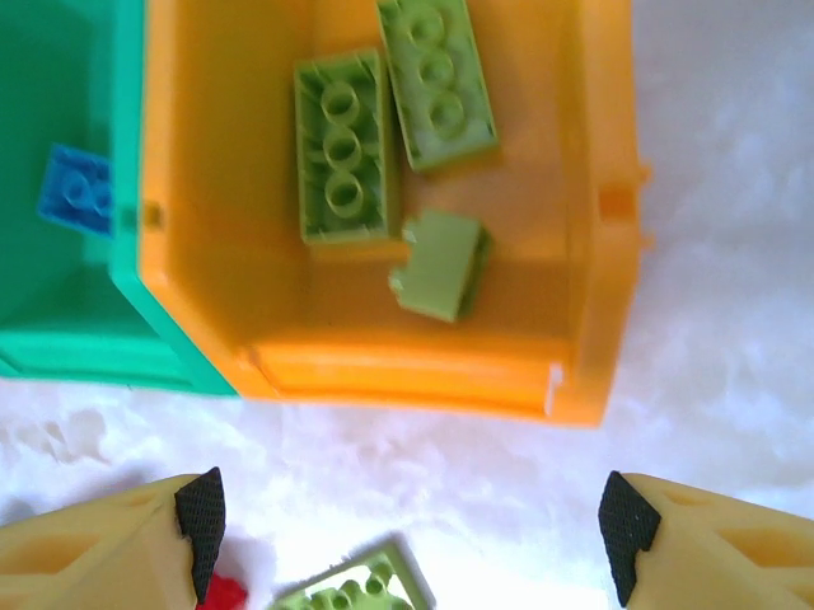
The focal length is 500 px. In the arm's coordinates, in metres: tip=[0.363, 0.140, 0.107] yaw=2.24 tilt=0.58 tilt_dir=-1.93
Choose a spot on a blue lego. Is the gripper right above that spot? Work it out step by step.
Blue lego: pixel (78, 197)
Where the gripper would land: (492, 414)
Error right in the picture ~ -0.168 m
Error up in the picture ~ 0.089 m
Picture right, in the arm's axes = (cos(yaw), sin(yaw)) = (cos(2.24), sin(2.24)) = (-0.620, 0.784)
Picture up, in the arm's axes = (-sin(yaw), cos(yaw)) = (-0.784, -0.620)
Move = error right * picture right + error up * picture up = -0.168 * (-0.620, 0.784) + 0.089 * (-0.784, -0.620) = (0.034, -0.187) m
Goal = tip + move = (0.363, 0.140) + (0.034, -0.187) = (0.397, -0.047) m
Distance to move = sqrt(0.034**2 + (-0.187)**2) = 0.190 m
Lined up (within 0.02 m)? 0.190 >= 0.02, so no
